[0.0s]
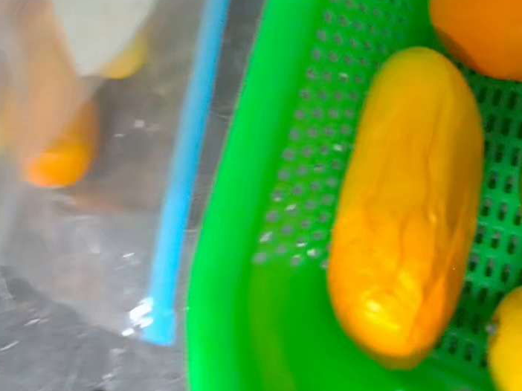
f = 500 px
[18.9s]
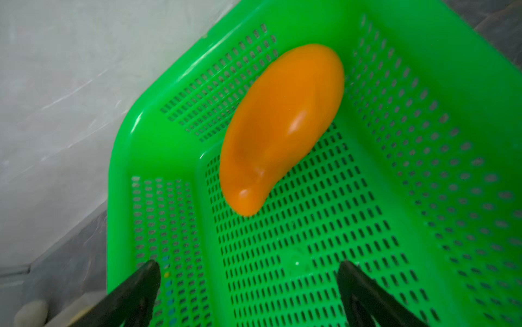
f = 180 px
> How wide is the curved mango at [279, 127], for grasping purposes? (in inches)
I'd put it at 2.7 in.
